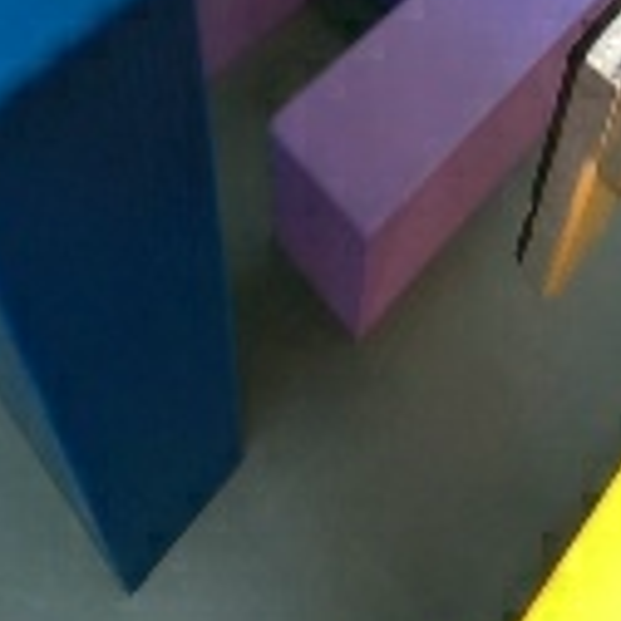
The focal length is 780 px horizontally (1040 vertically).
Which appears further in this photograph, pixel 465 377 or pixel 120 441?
pixel 465 377

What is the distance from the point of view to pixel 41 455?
0.485 feet

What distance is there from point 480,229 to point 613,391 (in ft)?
0.14

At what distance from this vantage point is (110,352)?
10.6 centimetres

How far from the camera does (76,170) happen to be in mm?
83

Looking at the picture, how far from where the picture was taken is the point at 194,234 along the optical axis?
10.6 centimetres

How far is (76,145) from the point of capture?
0.08m

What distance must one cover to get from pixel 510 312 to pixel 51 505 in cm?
10.4

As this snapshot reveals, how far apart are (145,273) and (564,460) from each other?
0.335 feet

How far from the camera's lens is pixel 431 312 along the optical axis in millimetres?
179

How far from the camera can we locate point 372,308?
6.78 inches

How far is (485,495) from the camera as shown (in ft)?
0.53

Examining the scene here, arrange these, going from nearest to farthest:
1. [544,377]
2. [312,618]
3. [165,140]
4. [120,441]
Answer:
[165,140], [120,441], [312,618], [544,377]

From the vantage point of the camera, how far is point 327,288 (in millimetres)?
175

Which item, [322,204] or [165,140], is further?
[322,204]

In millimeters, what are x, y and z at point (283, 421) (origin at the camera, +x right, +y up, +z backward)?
(-6, -17, -167)

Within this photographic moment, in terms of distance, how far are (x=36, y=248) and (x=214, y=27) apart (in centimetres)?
12.3

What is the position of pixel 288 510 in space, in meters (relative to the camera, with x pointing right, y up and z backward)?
(-0.004, -0.030, -0.160)

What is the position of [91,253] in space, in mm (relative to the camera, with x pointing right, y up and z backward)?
(-26, 5, -92)

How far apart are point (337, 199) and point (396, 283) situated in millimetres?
28

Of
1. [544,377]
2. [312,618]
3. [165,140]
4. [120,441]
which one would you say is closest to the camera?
[165,140]

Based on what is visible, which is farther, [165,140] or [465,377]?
[465,377]

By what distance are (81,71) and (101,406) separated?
45 mm
